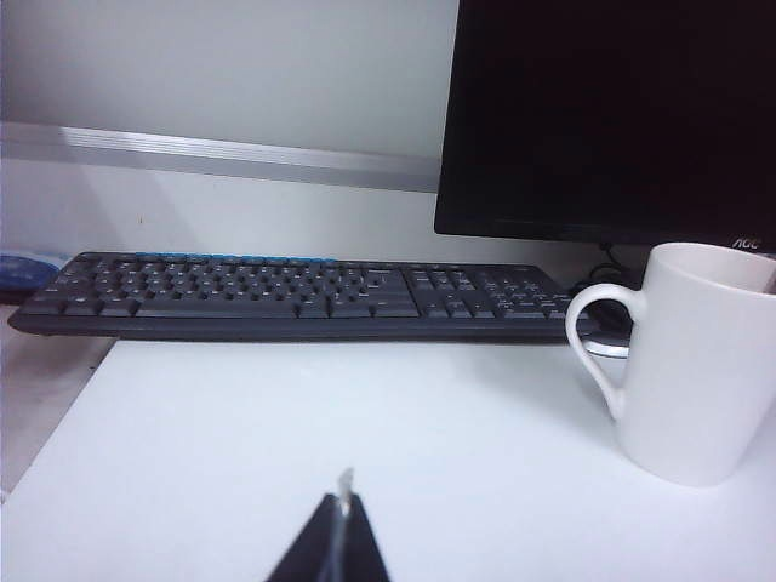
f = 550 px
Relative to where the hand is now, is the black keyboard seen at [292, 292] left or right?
Left

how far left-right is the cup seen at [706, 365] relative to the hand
Right 167 mm

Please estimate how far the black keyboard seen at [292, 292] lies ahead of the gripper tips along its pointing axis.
329 mm

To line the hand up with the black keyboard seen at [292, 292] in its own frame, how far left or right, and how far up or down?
Left 80 mm, then down 139 mm

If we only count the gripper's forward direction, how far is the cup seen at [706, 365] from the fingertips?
169 mm

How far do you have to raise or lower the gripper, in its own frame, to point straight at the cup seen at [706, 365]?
Down 93 mm

